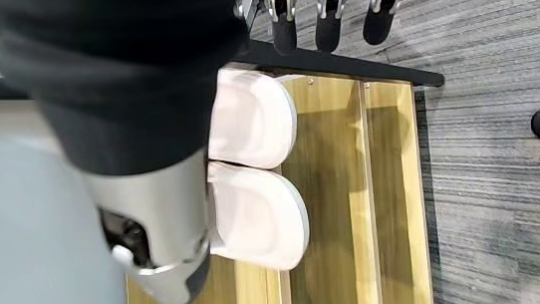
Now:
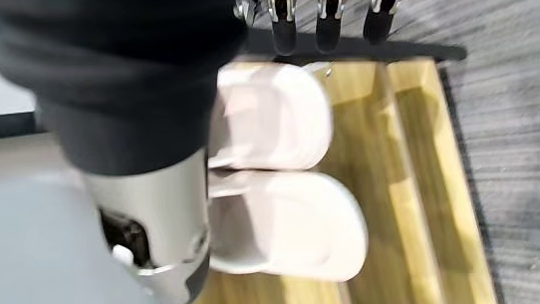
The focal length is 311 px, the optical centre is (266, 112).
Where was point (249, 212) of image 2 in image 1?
[215, 200]
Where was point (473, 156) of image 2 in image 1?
[435, 178]
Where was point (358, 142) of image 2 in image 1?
[327, 149]
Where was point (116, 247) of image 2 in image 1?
on the gripper
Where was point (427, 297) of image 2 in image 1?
[367, 300]
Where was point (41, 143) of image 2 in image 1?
[28, 109]
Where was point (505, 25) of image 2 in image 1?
[481, 61]
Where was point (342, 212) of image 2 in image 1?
[292, 210]
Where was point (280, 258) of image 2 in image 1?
[235, 244]
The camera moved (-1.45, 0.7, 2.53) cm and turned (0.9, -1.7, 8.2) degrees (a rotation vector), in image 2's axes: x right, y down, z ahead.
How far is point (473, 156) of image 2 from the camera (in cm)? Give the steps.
Same point in image 1: (435, 178)
Lens distortion: small
Without the rotation = (435, 178) rotated by (-0.9, 1.7, -8.2) degrees = (456, 158)
Shift in x = 456 - 473 = -17 px
Pixels from centre = 456 - 266 = 190 px
Depth = (focal length · move right - pixels from centre · move ahead) / shift = (311 · (-1.45) - 190 · 2.53) / (-17) = (-450.95 - 480.7) / (-17) = -931.65 / (-17) = 54.8 cm
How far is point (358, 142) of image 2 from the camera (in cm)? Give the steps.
Same point in image 1: (327, 149)
Lens distortion: small
Without the rotation = (327, 149) rotated by (-0.9, 1.7, -8.2) degrees = (342, 144)
Shift in x = 342 - 358 = -16 px
Pixels from centre = 342 - 266 = 76 px
Depth = (focal length · move right - pixels from centre · move ahead) / shift = (311 · (-1.45) - 76 · 2.53) / (-16) = (-450.95 - 192.28) / (-16) = -643.23 / (-16) = 40.2 cm
